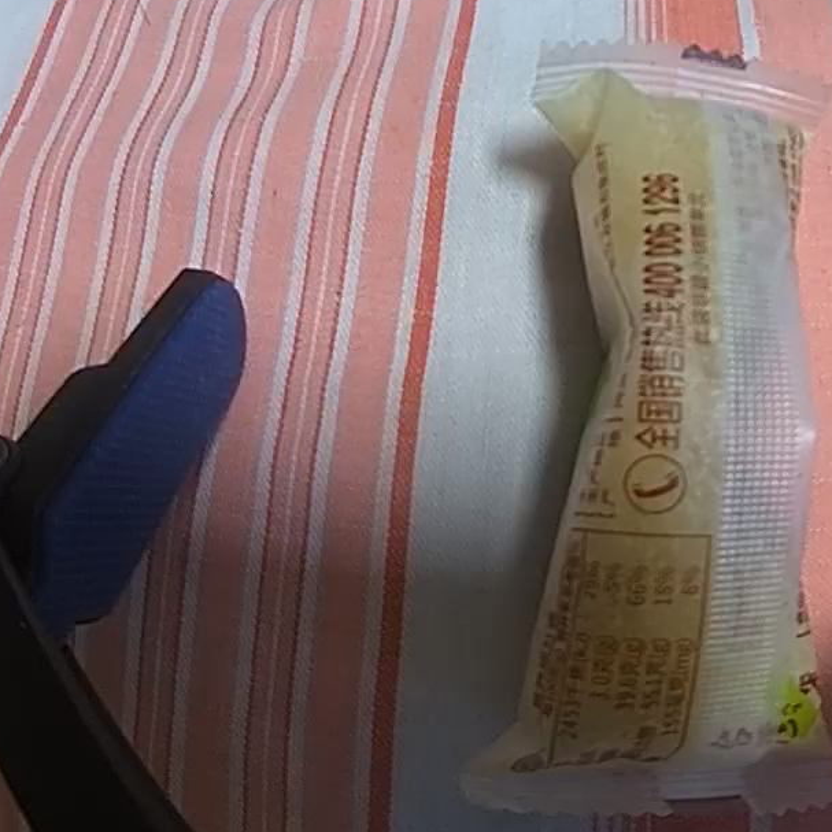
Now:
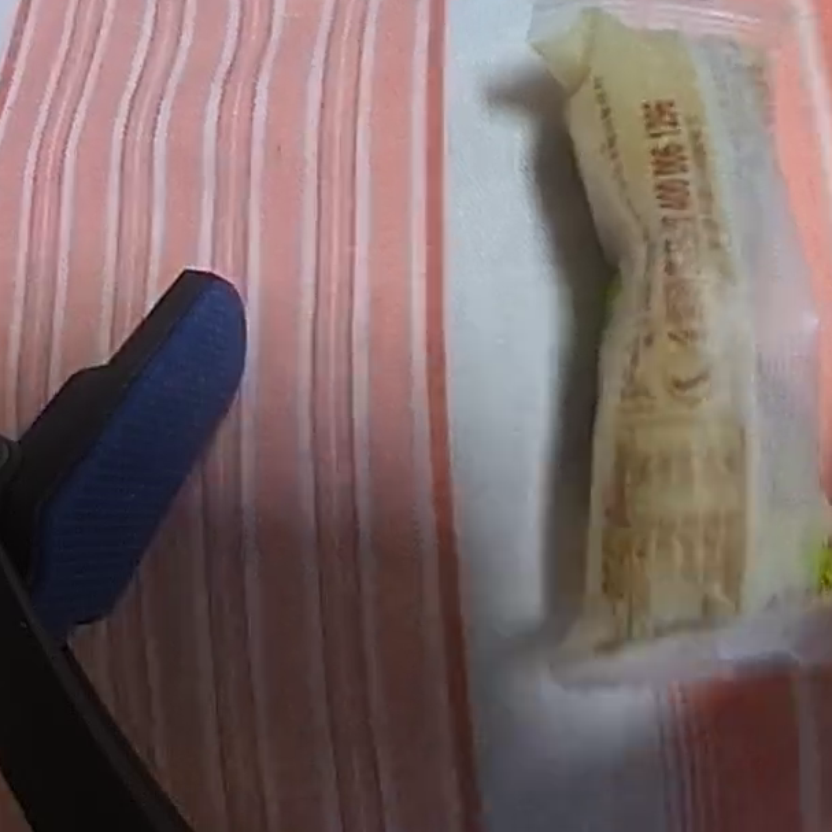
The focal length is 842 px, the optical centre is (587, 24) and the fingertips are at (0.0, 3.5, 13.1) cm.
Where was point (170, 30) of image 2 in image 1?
[188, 61]
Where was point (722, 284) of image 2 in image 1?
[705, 383]
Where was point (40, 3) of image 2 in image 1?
[66, 24]
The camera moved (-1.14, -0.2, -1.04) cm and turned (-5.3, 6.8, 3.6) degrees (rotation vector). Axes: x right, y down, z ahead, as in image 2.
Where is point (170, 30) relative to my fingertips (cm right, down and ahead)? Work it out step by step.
Match in image 1: (188, 61)
Lens distortion: large, but it has little effect on this depth
Corrected for the turn = (188, 61) rotated by (5.3, -6.8, -3.6) degrees = (59, 13)
Disparity in x = 59 − 170 = -111 px
Pixels from centre = 59 − 587 = -528 px
Depth = (focal length × move right − pixels from centre × move ahead) / disparity = (842 × (-1.14) − (-528) × (-1.04)) / (-111) = (-959.88 − 549.12) / (-111) = -1509 / (-111) = 13.6 cm
Right of the camera ≈ -7.4 cm
Down from the camera ≈ 0.1 cm
Offset = (right, down, depth) − fingertips = (-7.4, 0.1, 13.6) − (0.0, 3.5, 13.1) = (-7.4, -3.4, 0.5) cm
Between the fingers? no
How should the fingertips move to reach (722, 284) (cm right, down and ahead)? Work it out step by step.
Match in image 1: (705, 383)
Lens distortion: large, but it has little effect on this depth
Corrected for the turn = (705, 383) rotated by (5.3, -6.8, -3.6) degrees = (621, 286)
Disparity in x = 621 − 722 = -101 px
Pixels from centre = 621 − 587 = 34 px
Depth = (focal length × move right − pixels from centre × move ahead) / disparity = (842 × (-1.14) − 34 × (-1.04)) / (-101) = (-959.88 − (-35.36)) / (-101) = -924.52 / (-101) = 9.2 cm
Right of the camera = (x − centre x) × depth / focal length = (722 − 587) × 9.2 / 842 = 1.5 cm
Down from the camera = (y − centre y) × depth / focal length = (284 − 24) × 9.2 / 842 = 2.8 cm
Offset = (right, down, depth) − fingertips = (1.5, 2.8, 9.2) − (0.0, 3.5, 13.1) = (1.5, -0.7, -3.9) cm
Between the fingers? maybe
